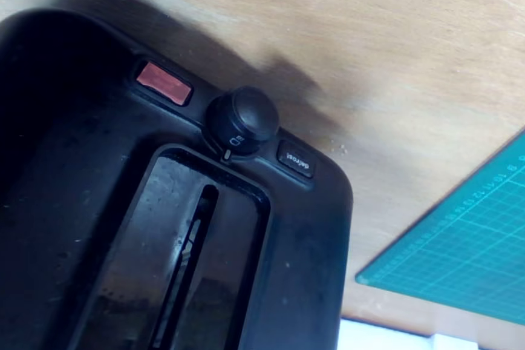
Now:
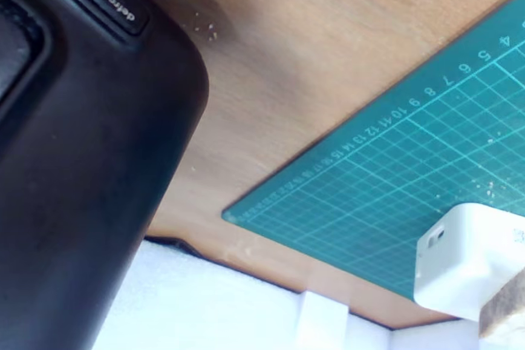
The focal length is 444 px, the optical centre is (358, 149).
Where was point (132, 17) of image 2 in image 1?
[307, 166]
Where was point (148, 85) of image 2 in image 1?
[324, 209]
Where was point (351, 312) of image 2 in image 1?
[480, 347]
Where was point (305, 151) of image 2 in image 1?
[422, 218]
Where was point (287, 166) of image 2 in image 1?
[408, 232]
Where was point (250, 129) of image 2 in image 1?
[375, 209]
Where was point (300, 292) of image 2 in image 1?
[430, 336]
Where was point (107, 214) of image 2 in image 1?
[323, 308]
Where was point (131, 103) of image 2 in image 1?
[318, 226]
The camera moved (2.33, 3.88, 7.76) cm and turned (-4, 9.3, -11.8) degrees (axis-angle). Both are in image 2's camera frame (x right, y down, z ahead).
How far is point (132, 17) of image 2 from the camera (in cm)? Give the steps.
Match in image 1: (307, 166)
Lens distortion: small
Without the rotation = (307, 166) rotated by (4, -9.3, 11.8) degrees = (233, 116)
Disparity in x = 233 - 132 = 101 px
Pixels from centre = 233 - 358 = -125 px
Depth = (focal length * move right - pixels from centre * move ahead) / disparity = (444 * 2.33 - (-125) * 7.76) / 101 = (1034.52 - (-970)) / 101 = 2004.52 / 101 = 19.8 cm
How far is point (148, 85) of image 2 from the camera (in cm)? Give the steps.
Match in image 1: (324, 209)
Lens distortion: small
Without the rotation = (324, 209) rotated by (4, -9.3, 11.8) degrees = (242, 163)
Disparity in x = 242 - 148 = 94 px
Pixels from centre = 242 - 358 = -116 px
Depth = (focal length * move right - pixels from centre * move ahead) / disparity = (444 * 2.33 - (-116) * 7.76) / 94 = (1034.52 - (-900.16)) / 94 = 1934.68 / 94 = 20.6 cm
